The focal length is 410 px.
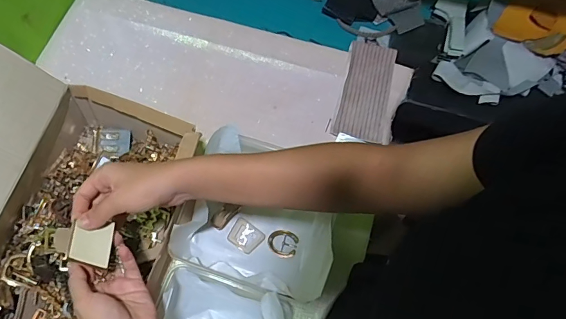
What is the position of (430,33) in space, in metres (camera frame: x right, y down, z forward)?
(0.337, -0.289, 0.983)

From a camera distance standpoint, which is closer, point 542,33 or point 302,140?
point 302,140

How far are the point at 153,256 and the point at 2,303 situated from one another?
0.191 metres

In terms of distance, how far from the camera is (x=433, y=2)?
0.984 m

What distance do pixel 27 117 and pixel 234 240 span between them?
1.056 feet

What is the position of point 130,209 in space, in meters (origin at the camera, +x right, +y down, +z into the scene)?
(-0.146, 0.048, 0.376)

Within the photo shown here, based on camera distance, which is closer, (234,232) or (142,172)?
(142,172)

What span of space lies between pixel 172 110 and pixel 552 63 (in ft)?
2.519

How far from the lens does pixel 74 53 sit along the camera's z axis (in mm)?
679

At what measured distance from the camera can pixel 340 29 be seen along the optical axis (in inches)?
37.84

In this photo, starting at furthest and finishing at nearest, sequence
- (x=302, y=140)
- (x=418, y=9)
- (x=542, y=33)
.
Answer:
1. (x=418, y=9)
2. (x=542, y=33)
3. (x=302, y=140)

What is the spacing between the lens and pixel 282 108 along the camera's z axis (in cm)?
69.2

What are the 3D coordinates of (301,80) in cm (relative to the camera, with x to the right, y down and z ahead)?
(3.0, -13.5, 71.3)

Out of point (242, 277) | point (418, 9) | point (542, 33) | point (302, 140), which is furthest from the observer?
point (418, 9)

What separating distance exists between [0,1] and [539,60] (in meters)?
0.982

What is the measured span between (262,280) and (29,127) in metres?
0.368

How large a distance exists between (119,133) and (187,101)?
12.4 cm

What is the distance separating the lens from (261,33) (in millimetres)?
738

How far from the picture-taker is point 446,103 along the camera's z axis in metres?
0.881

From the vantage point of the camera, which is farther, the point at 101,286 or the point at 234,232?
the point at 234,232

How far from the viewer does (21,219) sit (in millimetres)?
506

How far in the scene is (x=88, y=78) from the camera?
658 mm

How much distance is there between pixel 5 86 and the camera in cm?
48.6
